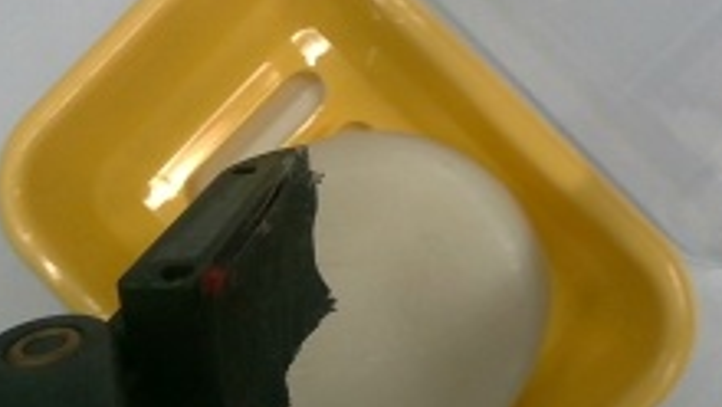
(1) How far is the tray @ (83,152) to the spot at pixel (510,57)?
Solution: ~99 mm
(2) Report the depth value at the tray @ (83,152).
Solution: Roughly 163 mm from the viewpoint.
(3) Would you say the spot at pixel (510,57) sits under 200 mm away from the camera? Answer yes or no.
Solution: yes
(4) Depth reading at the spot at pixel (323,362)?
Solution: Roughly 130 mm.
